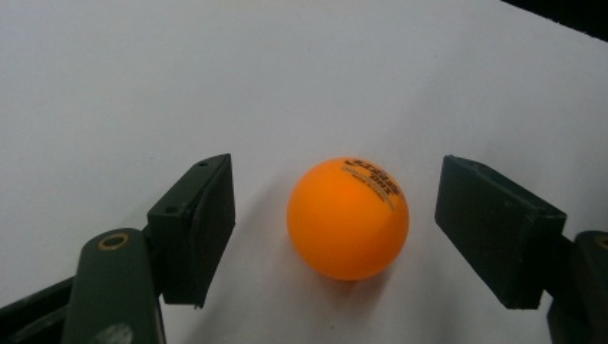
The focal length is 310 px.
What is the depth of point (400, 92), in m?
0.172
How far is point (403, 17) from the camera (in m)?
0.213
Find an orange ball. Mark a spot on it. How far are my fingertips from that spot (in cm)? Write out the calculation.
Where the fingertips would meet: pixel (331, 177), depth ≈ 11.2 cm
Orange ball: pixel (349, 218), depth ≈ 8.7 cm
Forward = object depth - fingertip depth = 8.7 - 11.2 = -2.5 cm
Right of the fingertips ≈ 0.3 cm
Down from the fingertips ≈ 1.1 cm
Straight-line distance = √(forward² + right² + down²) = √((-2.5)² + 0.3² + 1.1²) = 2.7 cm
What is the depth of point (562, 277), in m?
0.065
